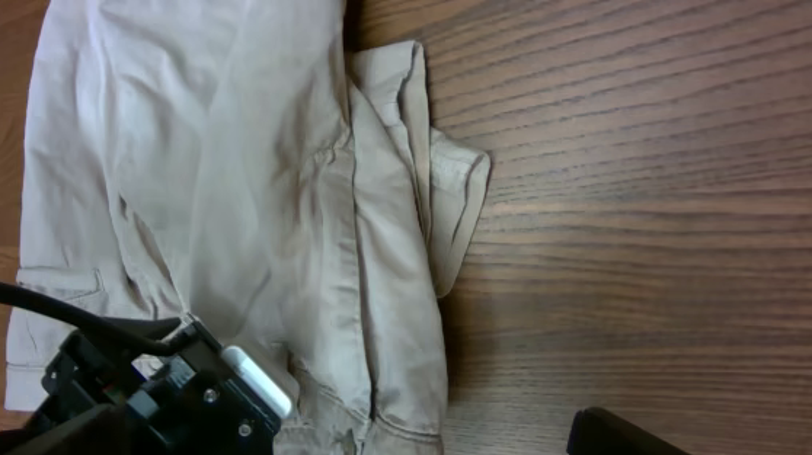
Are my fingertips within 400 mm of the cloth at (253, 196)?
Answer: Yes.
